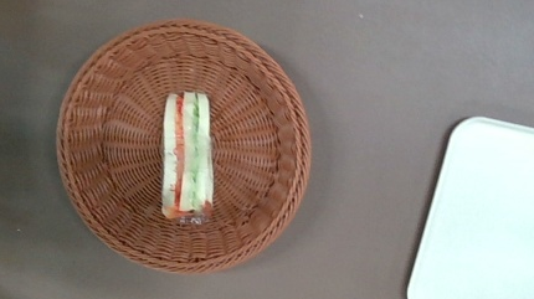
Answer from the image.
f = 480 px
Could a parallel gripper set to 0.16 meters close around the basket at <107, 178>?
Answer: nope
Any idea how wide the sandwich at <188, 154> is? Answer in m. No need to be exact.
Answer: 0.05 meters
Tell me how long the sandwich at <188, 154> is, end to end. Answer in m. No need to be exact.
Answer: 0.14 meters
Which is closest to the camera between the sandwich at <188, 154> and the basket at <107, 178>?
Answer: the sandwich
